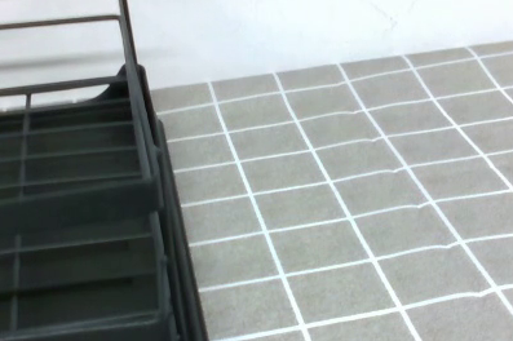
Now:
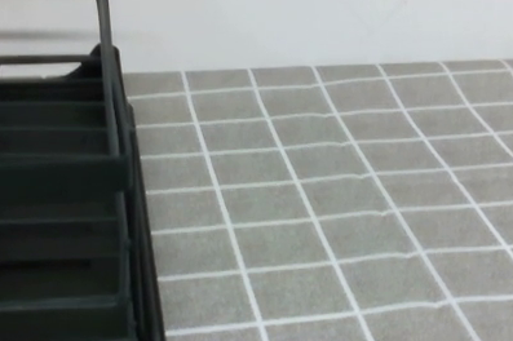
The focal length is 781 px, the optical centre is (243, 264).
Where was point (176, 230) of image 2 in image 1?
[213, 240]
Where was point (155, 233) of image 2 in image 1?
[193, 244]
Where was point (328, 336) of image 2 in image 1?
[372, 334]
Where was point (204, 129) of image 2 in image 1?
[234, 138]
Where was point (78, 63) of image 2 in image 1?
[106, 85]
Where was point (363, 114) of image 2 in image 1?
[393, 107]
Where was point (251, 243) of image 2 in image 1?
[288, 247]
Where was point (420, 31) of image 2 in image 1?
[444, 19]
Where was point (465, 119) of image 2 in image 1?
[497, 103]
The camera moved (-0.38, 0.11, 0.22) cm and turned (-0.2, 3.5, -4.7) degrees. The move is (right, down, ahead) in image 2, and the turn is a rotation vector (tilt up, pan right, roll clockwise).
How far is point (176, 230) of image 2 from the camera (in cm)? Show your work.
Same point in image 1: (213, 240)
Lens distortion: small
Corrected for the turn = (213, 240) rotated by (0.2, -3.5, 4.7) degrees = (167, 233)
Disparity in x = 167 - 176 = -9 px, too small to triangulate
Depth ≈ 34.3 cm
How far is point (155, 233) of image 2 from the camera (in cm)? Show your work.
Same point in image 1: (193, 244)
Lens distortion: small
Corrected for the turn = (193, 244) rotated by (0.2, -3.5, 4.7) degrees = (147, 235)
Disparity in x = 147 - 155 = -8 px, too small to triangulate
Depth ≈ 34.2 cm
